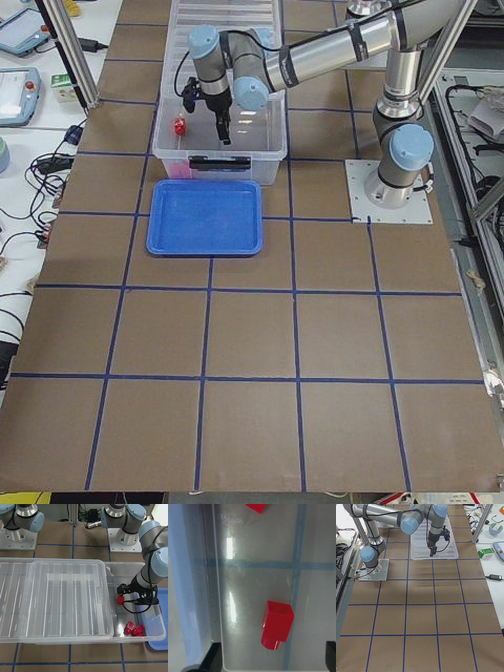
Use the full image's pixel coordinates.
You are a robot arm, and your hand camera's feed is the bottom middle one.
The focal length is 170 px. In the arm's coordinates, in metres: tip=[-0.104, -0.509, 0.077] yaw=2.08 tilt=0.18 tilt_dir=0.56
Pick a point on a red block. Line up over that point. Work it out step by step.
Red block: at (277, 624)
Where the gripper would land: (270, 625)
Error right in the picture ≈ 0.009 m
Error up in the picture ≈ 0.001 m
Picture right, in the arm's axes = (cos(yaw), sin(yaw)) = (cos(2.08), sin(2.08)) = (-0.487, 0.873)
Picture up, in the arm's axes = (-sin(yaw), cos(yaw)) = (-0.873, -0.487)
Move = error right * picture right + error up * picture up = 0.009 * (-0.487, 0.873) + 0.001 * (-0.873, -0.487) = (-0.005, 0.007) m
New position = tip + move = (-0.104, -0.509) + (-0.005, 0.007) = (-0.109, -0.502) m
Distance to move = sqrt((-0.005)^2 + 0.007^2) = 0.009 m
Lined up already (within 0.02 m)? 0.009 < 0.02, so yes
